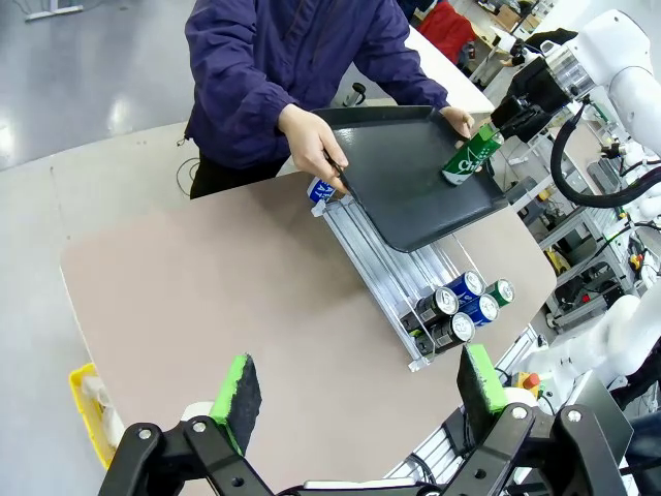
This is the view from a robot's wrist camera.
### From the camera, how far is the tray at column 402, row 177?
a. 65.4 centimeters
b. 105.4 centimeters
a. 65.4 centimeters

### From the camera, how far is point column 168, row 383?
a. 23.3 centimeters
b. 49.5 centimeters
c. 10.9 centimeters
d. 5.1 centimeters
b. 49.5 centimeters

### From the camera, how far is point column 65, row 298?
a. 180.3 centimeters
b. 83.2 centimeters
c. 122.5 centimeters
c. 122.5 centimeters

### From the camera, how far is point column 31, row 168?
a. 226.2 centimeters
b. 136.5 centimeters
b. 136.5 centimeters

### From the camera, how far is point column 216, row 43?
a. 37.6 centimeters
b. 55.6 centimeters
b. 55.6 centimeters

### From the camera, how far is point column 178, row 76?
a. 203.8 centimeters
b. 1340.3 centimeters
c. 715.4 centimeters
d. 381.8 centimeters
a. 203.8 centimeters

